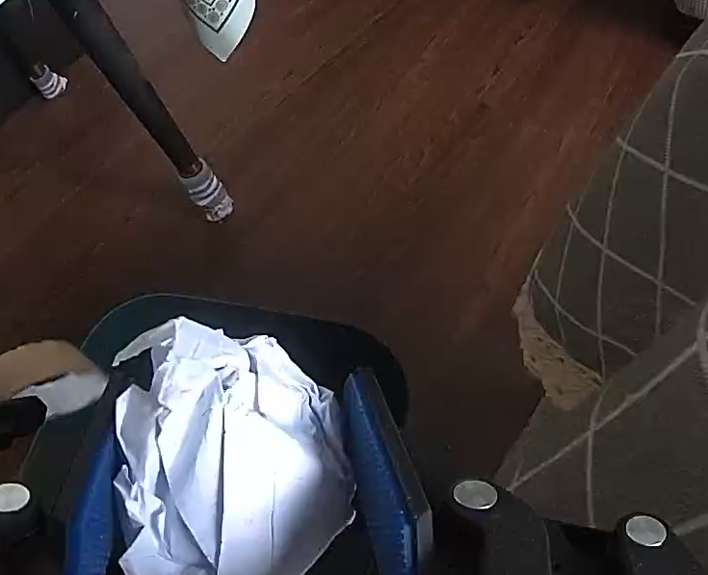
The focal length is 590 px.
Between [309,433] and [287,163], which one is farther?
[287,163]

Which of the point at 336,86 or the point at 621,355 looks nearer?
the point at 621,355

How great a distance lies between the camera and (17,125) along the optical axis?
38.82 inches

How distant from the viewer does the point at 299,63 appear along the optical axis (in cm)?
99.8

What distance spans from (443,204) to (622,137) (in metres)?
0.589

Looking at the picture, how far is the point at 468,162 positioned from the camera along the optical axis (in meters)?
0.831

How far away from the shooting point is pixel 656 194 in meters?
0.179

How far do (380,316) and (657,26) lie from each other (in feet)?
2.809

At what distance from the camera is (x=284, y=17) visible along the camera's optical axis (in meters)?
1.096

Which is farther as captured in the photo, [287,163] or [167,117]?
[287,163]

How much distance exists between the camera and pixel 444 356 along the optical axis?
2.190ft

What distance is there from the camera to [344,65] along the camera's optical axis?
98.4 centimetres

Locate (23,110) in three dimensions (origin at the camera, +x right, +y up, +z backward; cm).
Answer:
(-65.5, 35.2, -101.5)

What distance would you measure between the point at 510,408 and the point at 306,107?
575 mm

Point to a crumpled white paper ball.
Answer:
[233,477]

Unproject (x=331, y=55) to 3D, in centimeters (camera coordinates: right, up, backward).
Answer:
(-3.0, 41.3, -100.4)

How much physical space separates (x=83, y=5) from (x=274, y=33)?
0.604 m

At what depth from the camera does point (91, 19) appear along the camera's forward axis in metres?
0.525

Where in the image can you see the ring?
(40, 366)
